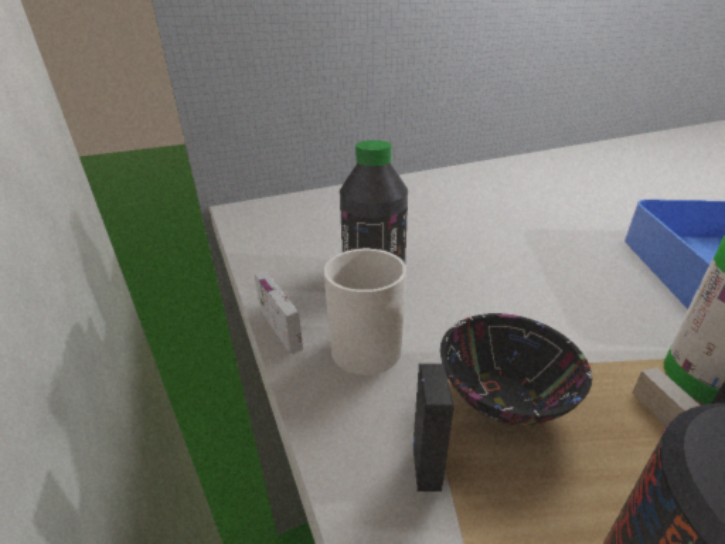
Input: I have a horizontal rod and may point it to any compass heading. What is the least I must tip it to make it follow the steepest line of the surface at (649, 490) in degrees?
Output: 90
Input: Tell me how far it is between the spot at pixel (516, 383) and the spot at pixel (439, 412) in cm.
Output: 11.5
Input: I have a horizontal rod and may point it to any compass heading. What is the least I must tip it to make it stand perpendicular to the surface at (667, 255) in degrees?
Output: 0
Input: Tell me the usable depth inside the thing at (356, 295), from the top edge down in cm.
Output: 6.5
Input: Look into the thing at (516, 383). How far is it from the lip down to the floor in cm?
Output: 3.5
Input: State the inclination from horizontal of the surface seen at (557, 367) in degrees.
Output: 57
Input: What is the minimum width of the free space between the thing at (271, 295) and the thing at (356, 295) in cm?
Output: 2.1
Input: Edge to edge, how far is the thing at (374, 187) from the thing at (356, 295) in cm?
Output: 4.8
